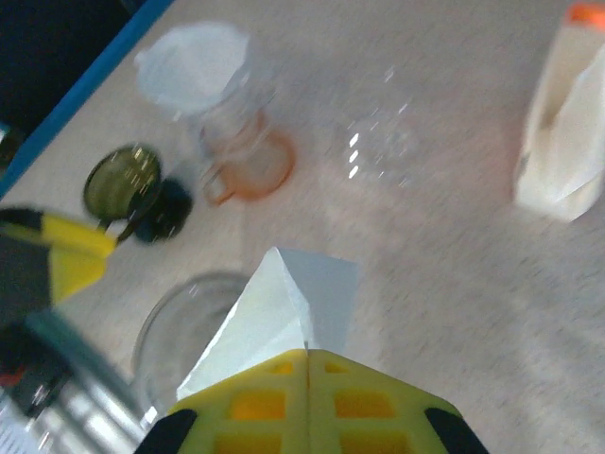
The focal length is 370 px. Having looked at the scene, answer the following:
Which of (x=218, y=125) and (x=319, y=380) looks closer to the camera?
(x=319, y=380)

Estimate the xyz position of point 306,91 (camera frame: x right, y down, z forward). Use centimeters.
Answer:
(0.4, -19.7, 52.1)

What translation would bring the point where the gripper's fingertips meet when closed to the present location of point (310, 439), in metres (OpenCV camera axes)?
(0.000, -0.003, -0.038)

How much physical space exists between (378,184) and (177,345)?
0.286 metres

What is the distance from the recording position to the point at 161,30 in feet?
2.206

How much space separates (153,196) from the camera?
0.420 metres

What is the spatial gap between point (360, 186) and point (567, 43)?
0.747 feet

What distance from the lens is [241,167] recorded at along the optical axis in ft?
1.363

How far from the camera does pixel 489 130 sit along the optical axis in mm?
425

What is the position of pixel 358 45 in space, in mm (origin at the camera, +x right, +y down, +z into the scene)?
(79, -266, 529)

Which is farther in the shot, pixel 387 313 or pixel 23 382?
pixel 23 382

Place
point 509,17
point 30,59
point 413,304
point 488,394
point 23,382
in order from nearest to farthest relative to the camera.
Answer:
point 488,394 < point 413,304 < point 23,382 < point 509,17 < point 30,59

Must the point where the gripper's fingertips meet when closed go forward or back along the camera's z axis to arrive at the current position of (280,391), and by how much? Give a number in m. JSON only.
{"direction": "back", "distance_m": 0.023}

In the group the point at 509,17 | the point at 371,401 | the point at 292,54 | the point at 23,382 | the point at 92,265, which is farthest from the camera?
the point at 292,54

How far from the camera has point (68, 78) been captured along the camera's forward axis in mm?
685

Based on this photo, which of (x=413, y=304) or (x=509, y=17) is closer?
(x=413, y=304)

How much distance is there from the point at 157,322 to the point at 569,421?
0.336 metres

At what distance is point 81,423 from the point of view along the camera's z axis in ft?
1.348

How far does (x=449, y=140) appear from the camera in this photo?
432 millimetres

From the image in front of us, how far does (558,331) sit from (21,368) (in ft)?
1.937

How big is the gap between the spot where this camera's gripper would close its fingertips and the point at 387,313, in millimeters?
297

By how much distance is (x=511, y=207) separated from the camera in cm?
38.3

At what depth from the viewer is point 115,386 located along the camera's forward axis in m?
0.418

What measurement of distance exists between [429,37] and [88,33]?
612mm

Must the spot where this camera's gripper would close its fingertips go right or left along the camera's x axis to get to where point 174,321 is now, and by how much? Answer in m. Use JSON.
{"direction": "left", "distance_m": 0.088}

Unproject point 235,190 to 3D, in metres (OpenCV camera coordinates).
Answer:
(-0.082, -0.048, 0.446)

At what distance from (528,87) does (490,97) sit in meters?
0.044
